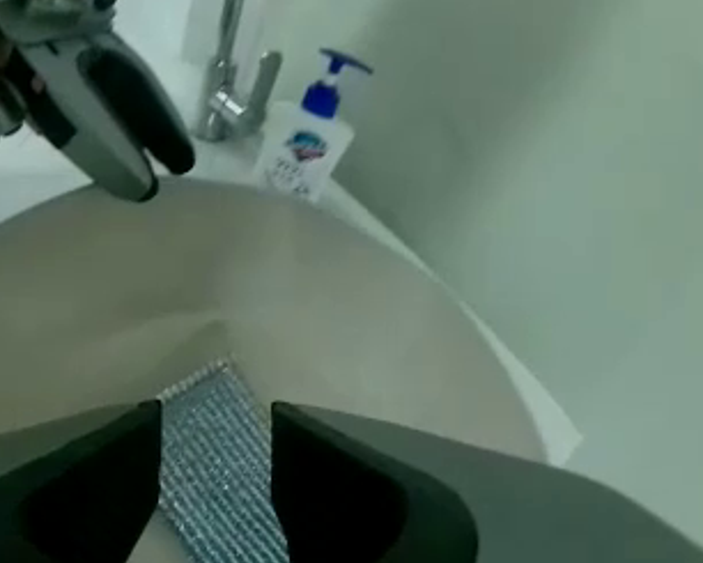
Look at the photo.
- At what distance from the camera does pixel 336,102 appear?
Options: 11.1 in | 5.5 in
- 11.1 in
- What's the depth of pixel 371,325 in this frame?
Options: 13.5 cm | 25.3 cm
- 25.3 cm
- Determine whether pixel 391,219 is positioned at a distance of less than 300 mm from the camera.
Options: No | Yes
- No
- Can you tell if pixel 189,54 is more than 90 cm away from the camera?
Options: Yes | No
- No
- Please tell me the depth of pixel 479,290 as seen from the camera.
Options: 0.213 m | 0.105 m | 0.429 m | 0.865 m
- 0.429 m
